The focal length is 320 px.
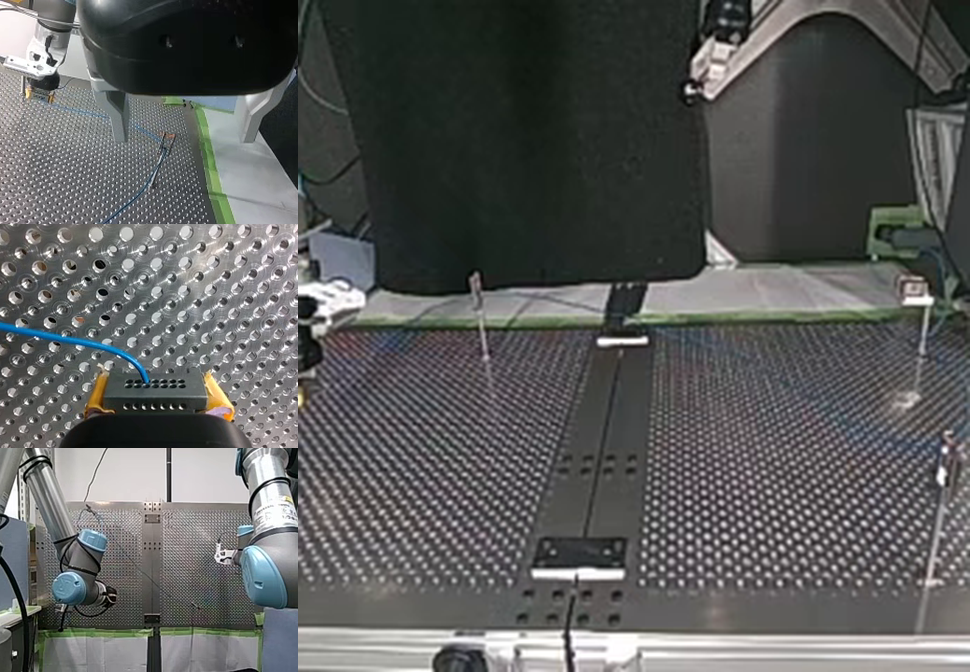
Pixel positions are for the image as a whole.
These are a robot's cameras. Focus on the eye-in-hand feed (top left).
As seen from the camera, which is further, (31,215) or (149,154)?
(149,154)

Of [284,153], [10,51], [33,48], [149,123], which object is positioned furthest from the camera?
[10,51]

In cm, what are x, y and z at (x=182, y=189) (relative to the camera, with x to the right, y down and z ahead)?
(8.6, 19.7, 80.6)

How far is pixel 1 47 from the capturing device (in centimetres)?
144.4

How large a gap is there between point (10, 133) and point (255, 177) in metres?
0.693

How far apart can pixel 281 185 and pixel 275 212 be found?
13.4 centimetres

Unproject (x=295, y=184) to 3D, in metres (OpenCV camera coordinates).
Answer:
(0.450, 0.224, 0.961)

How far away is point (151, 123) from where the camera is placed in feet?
3.325

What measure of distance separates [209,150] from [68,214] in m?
0.479

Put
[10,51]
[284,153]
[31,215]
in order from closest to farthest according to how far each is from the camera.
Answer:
[31,215]
[284,153]
[10,51]

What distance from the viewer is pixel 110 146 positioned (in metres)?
0.870

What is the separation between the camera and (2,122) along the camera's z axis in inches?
33.40

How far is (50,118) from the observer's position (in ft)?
2.970

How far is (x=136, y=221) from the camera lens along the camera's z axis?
0.691 m

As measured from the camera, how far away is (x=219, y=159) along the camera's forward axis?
95.2cm

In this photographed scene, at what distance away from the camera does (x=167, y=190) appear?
791 millimetres

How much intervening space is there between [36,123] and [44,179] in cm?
20.7

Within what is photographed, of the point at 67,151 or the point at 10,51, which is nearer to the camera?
the point at 67,151

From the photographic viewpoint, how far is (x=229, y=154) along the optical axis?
0.989 metres

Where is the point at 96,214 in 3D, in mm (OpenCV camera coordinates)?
(-112, 220, 680)

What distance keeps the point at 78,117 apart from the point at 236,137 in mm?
532

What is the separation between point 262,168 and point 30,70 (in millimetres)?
723
